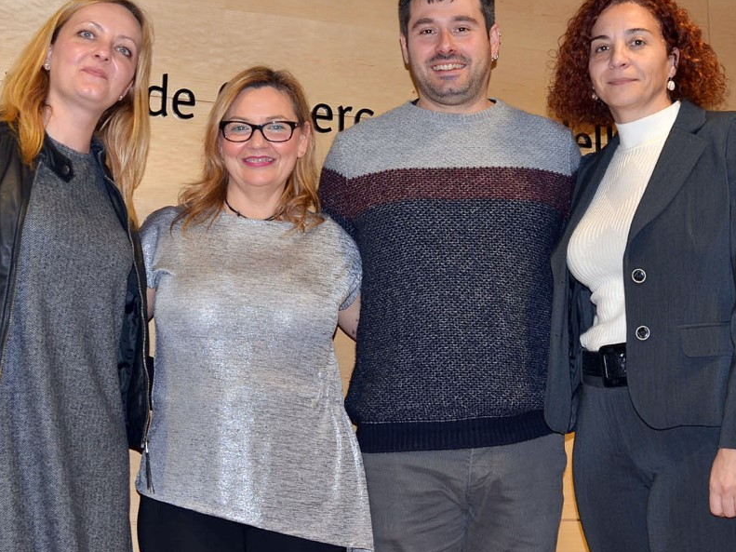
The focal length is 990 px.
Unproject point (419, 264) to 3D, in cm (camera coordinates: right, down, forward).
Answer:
(12, -3, 237)

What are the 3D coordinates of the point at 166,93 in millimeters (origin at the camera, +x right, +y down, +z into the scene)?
(-600, -542, 2928)

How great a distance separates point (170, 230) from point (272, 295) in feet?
1.13

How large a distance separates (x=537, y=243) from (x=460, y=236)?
0.20 metres

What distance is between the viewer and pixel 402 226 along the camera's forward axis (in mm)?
2412

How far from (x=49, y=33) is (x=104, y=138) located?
291 mm

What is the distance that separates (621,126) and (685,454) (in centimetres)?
81

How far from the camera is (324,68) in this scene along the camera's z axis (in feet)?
10.2

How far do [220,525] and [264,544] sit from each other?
0.11 metres

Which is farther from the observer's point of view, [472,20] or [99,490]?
[472,20]

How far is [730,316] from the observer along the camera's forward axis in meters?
2.04

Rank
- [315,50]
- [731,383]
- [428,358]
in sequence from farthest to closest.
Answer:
[315,50] → [428,358] → [731,383]

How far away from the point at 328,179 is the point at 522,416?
80cm

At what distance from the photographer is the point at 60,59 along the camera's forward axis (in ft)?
7.28

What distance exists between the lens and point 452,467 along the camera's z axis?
2.30 metres

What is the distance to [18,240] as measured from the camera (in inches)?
75.7

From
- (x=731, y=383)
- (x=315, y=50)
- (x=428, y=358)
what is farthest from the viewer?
(x=315, y=50)

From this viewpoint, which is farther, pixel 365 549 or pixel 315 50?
pixel 315 50

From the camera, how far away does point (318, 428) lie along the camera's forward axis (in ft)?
7.19

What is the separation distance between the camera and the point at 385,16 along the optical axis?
125 inches

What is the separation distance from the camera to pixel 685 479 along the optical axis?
2.02 metres

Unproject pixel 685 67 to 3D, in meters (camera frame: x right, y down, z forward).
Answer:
(0.76, -0.50, 2.39)
